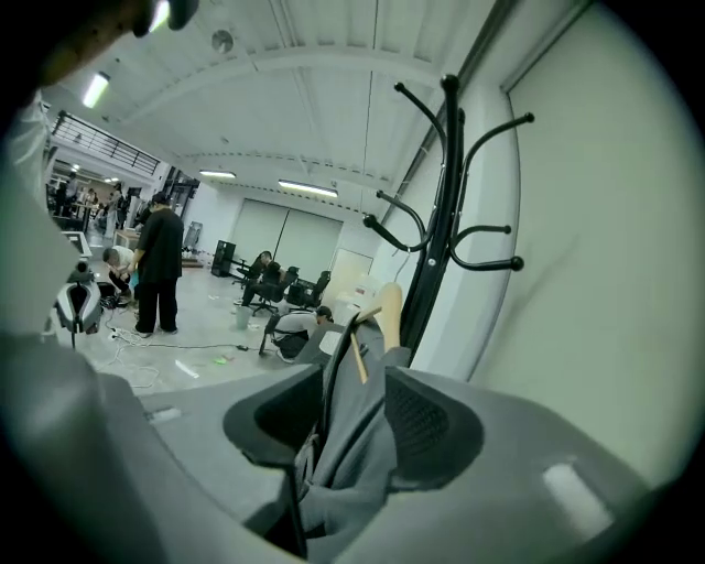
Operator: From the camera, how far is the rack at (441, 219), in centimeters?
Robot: 24.9
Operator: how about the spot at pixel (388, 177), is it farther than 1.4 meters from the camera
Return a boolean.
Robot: true
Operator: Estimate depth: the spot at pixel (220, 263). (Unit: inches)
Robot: 160.8
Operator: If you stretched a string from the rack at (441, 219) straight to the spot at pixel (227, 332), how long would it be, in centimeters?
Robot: 263.2
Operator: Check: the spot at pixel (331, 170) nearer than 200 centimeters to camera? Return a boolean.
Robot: false
